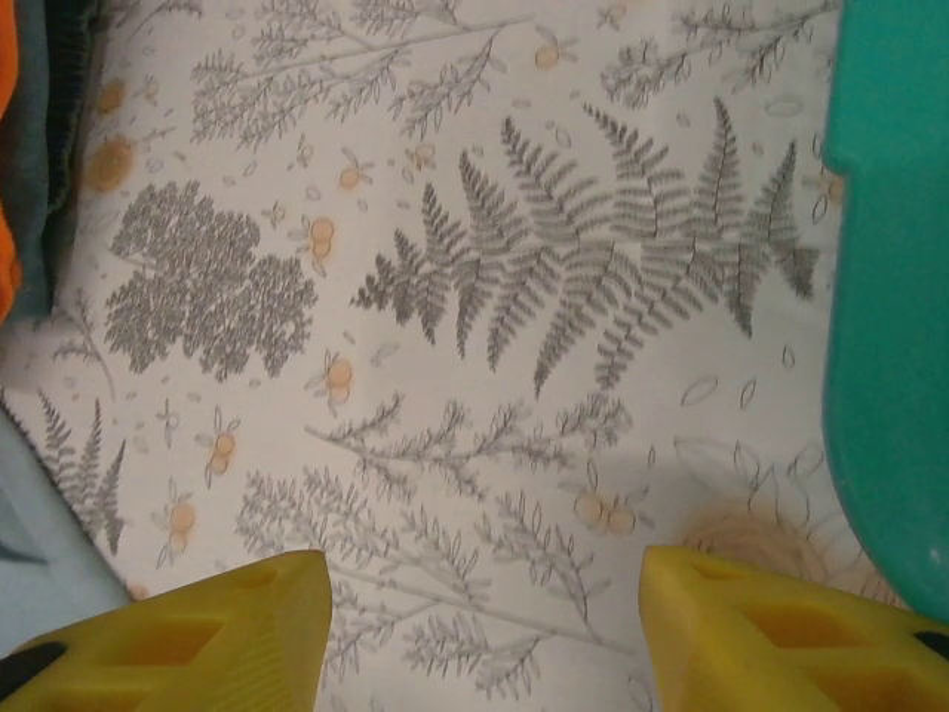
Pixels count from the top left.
> Horizontally, does moving the gripper right lead toward the orange cloth at [11, 275]? True or false?
False
> Up or down in the image: which way must the orange cloth at [11, 275] move to reach the blue cloth at [24, 162]?
up
> As pictured, is the blue cloth at [24, 162] to the left or the right of the gripper fingers?
left
